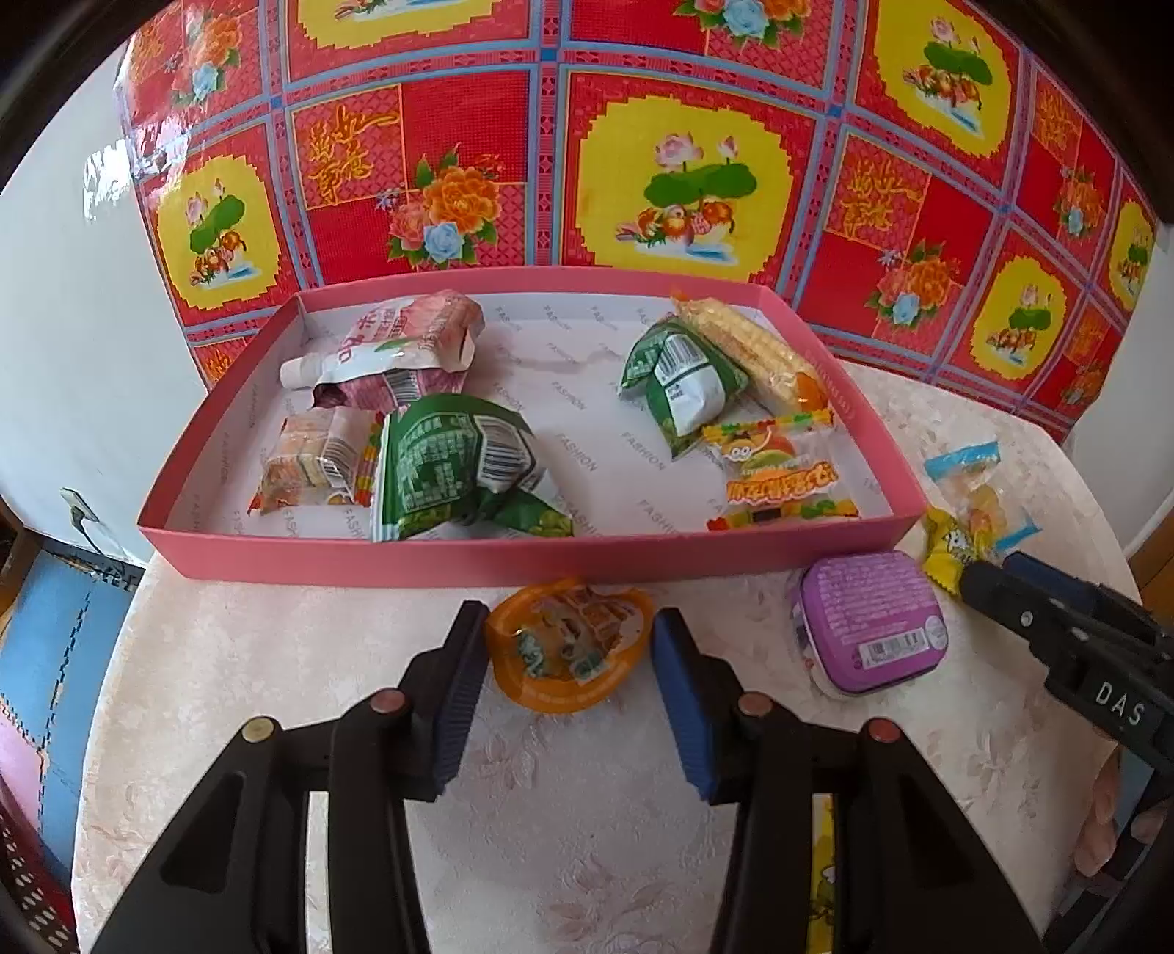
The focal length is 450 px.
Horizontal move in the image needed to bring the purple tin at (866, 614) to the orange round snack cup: left.
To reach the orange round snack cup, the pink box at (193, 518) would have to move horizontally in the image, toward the right.
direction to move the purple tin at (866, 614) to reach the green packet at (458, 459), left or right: left
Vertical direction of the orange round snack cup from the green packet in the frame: down
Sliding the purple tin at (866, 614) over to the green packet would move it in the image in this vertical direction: up.
